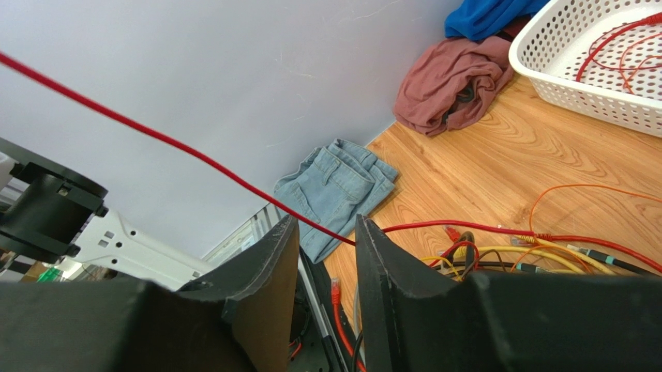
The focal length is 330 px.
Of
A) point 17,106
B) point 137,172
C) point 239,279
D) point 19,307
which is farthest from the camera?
point 137,172

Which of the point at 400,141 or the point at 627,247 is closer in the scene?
the point at 627,247

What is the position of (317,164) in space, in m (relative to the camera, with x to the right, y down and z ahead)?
(-0.018, -0.042, 0.676)

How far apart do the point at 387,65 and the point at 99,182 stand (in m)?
0.604

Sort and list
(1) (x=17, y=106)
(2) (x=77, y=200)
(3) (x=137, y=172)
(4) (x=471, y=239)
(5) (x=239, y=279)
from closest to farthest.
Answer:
(5) (x=239, y=279)
(2) (x=77, y=200)
(4) (x=471, y=239)
(1) (x=17, y=106)
(3) (x=137, y=172)

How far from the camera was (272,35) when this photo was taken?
0.570 metres

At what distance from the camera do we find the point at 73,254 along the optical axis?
1.097 ft

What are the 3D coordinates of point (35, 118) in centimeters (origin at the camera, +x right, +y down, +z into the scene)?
(-47.4, -10.8, 53.7)

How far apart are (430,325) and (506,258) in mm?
435

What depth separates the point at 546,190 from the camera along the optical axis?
1.414 ft

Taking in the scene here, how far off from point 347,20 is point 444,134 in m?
0.266

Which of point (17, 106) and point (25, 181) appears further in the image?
point (17, 106)

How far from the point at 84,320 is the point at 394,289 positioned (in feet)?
0.167

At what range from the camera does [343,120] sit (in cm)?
70.4

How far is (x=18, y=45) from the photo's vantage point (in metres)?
0.477

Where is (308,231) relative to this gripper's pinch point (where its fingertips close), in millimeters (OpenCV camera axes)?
(-33, 69, 472)

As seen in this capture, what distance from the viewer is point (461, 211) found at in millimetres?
489

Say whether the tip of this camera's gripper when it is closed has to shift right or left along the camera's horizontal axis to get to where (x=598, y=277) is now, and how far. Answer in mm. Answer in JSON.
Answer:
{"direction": "right", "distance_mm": 29}

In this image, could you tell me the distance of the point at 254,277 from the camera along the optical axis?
0.079 m

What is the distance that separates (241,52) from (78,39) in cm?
23.8

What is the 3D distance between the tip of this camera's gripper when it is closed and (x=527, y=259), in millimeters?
357

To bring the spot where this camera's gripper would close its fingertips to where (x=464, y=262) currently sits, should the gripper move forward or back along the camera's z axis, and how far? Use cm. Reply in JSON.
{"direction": "forward", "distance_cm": 28.8}

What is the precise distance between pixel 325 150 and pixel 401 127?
159 millimetres

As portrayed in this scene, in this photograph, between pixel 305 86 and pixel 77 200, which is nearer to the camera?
pixel 77 200

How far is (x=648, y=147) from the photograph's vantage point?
15.39 inches

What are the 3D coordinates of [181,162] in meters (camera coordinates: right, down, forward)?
(-0.287, -0.044, 0.657)

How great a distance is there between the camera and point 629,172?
0.388 meters
